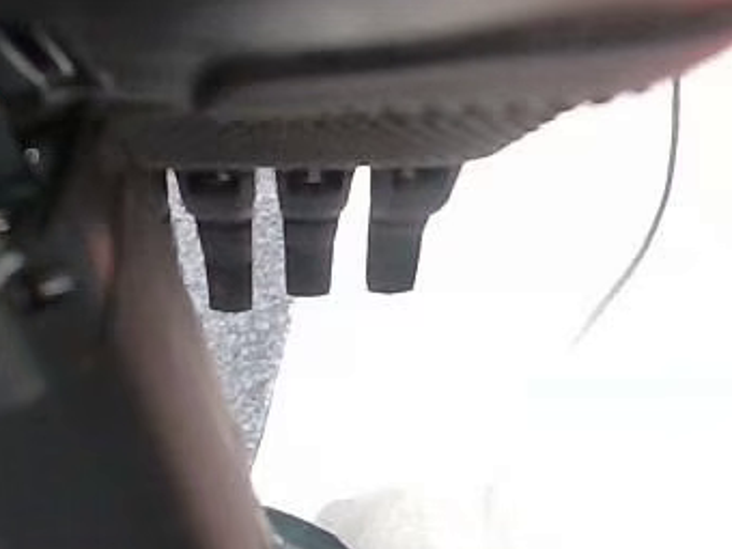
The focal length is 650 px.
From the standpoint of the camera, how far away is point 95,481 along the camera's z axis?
0.065 m

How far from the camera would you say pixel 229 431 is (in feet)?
0.282

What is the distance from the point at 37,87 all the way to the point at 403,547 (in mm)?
520

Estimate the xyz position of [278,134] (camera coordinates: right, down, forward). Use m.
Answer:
(-0.009, -0.014, 0.066)

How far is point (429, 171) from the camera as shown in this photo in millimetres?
102

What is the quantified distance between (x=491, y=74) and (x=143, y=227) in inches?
1.44

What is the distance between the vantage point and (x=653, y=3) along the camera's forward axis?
0.055 metres

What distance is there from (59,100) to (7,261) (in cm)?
1.5

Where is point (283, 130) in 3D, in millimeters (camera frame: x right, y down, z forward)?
(-8, -14, 65)

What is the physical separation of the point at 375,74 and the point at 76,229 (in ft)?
0.097

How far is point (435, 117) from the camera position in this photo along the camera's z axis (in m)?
0.065

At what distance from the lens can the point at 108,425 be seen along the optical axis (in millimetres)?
64

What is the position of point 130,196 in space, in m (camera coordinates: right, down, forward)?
(-0.024, -0.008, 0.065)

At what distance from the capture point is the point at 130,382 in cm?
6.5

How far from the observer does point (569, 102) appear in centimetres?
6.3

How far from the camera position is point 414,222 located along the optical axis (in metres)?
0.126
